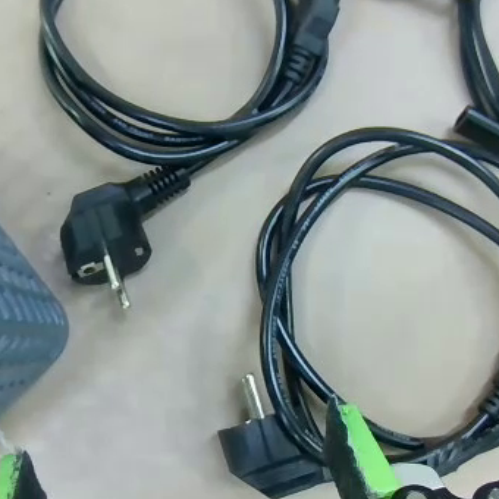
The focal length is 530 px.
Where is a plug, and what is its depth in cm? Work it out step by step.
Position in the image: (260, 452)
Edges: (230, 471), (283, 431)
Apparent size = sqrt((283 - 230)**2 + (471 - 431)**2) = 66 px
Physical size ~ 2.7 cm
Depth = focal length * physical size / apparent size = 530 * 2.7 / 66 = 21.7 cm
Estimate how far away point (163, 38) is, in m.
0.254
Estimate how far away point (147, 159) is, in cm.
23.2
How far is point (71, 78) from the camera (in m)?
0.240
